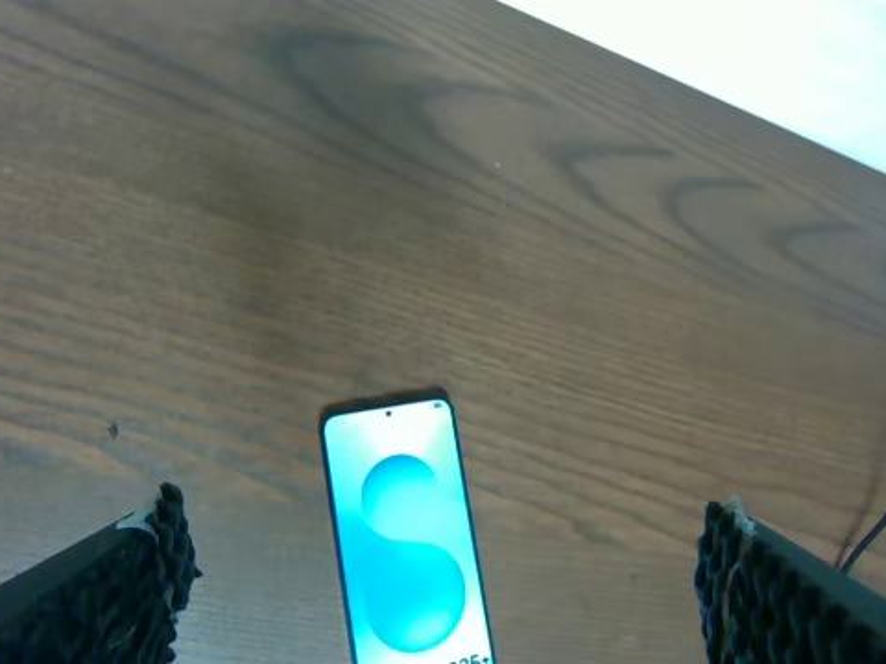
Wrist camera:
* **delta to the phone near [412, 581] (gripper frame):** 20 millimeters left / 183 millimeters down / 153 millimeters forward
